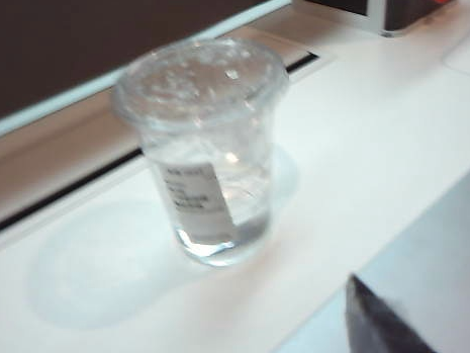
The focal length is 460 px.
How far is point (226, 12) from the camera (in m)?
0.564
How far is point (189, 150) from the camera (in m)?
0.225
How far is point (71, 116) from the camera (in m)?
0.466
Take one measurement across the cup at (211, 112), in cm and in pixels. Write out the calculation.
Real size: about 13.0 cm
Endpoints: (177, 42), (267, 228)
Apparent size = sqrt((267 - 177)^2 + (228 - 42)^2) = 207 px
